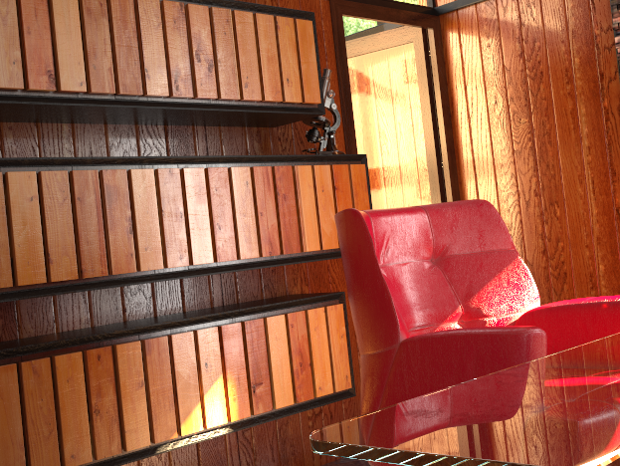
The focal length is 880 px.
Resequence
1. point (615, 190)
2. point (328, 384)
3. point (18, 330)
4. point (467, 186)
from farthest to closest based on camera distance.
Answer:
1. point (467, 186)
2. point (615, 190)
3. point (328, 384)
4. point (18, 330)

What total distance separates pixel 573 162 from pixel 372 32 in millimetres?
1376

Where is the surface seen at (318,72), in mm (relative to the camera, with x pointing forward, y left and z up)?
(3304, -34, 603)

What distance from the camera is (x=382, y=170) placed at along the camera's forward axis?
4500 millimetres

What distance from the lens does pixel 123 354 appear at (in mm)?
2652

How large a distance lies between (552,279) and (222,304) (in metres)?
1.55

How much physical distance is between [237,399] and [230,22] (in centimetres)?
126

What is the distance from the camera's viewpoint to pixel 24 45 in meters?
2.53

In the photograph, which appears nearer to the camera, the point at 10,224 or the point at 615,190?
the point at 10,224

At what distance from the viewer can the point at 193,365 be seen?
281 cm

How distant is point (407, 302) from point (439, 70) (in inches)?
84.8

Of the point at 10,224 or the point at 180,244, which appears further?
the point at 180,244

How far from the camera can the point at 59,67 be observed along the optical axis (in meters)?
2.59

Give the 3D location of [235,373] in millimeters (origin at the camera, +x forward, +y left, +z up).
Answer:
(2914, 240, -456)

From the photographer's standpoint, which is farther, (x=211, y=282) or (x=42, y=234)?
(x=211, y=282)

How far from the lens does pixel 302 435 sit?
350cm

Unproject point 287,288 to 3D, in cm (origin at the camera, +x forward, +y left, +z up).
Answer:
(351, 9, -22)

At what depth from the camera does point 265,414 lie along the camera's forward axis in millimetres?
3019

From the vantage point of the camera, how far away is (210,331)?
9.39 ft

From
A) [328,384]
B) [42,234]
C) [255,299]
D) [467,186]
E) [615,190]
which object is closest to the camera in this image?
[42,234]

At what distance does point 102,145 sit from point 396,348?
1.44 meters

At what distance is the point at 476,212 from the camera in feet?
8.14

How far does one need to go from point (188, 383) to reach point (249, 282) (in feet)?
2.20
